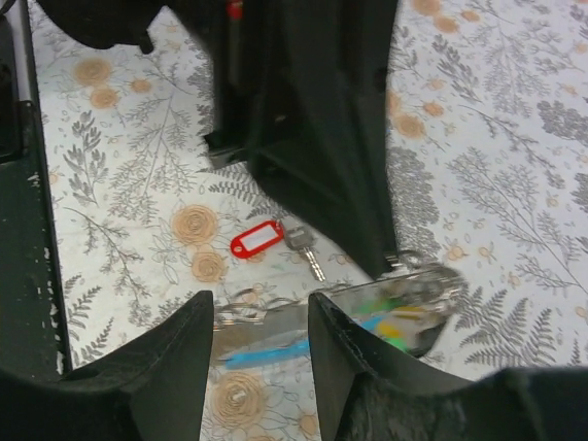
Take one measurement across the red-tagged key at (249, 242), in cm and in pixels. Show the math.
Physical size ≈ 4.8 cm
Opposite edges: (232, 252), (281, 227)
Size in the image = √((281 − 232)² + (252 − 227)²) = 55 px
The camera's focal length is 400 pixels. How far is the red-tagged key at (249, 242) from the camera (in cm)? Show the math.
Distance = focal length × physical size / size in the image = 400 × 4.8 / 55 = 34.9 cm
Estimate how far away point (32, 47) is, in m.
0.426
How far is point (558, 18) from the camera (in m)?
0.493
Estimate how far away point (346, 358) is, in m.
0.086
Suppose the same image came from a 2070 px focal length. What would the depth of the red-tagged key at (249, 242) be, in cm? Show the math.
Distance = focal length × physical size / size in the image = 2070 × 4.8 / 55 = 180.7 cm
